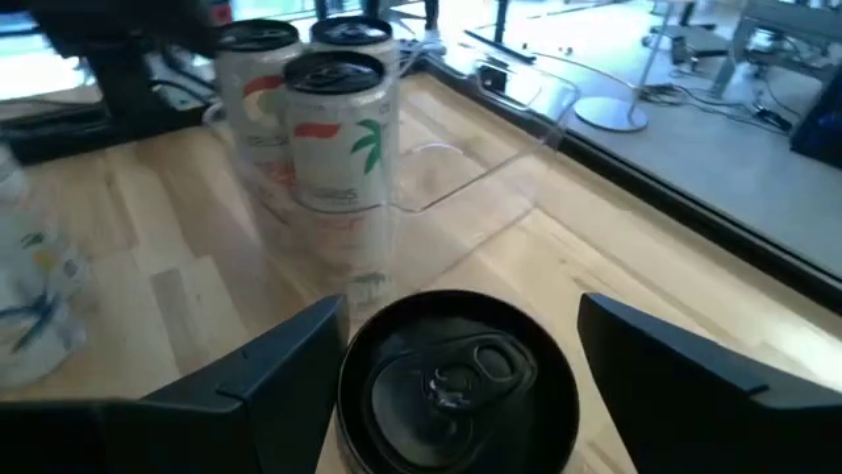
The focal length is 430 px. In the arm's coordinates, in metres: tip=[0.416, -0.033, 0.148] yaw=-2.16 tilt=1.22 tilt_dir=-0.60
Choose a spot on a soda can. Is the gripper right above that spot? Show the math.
Soda can: at (340, 119)
Going straight down, the gripper lands at: (469, 317)
Error right in the image: about -0.055 m
Error up in the image: about 0.121 m
Image right, in the arm's axes = (cos(yaw), sin(yaw)) = (cos(-2.16), sin(-2.16)) = (-0.556, -0.831)
Image up, in the arm's axes = (-sin(yaw), cos(yaw)) = (0.831, -0.556)
Move = error right * image right + error up * image up = -0.055 * (-0.556, -0.831) + 0.121 * (0.831, -0.556) = (0.131, -0.022) m
Target = tip + move = (0.416, -0.033) + (0.131, -0.022) = (0.547, -0.055) m
Distance to move = sqrt(0.131^2 + (-0.022)^2) = 0.133 m
Lined up (within 0.02 m)? 0.133 >= 0.02, so no
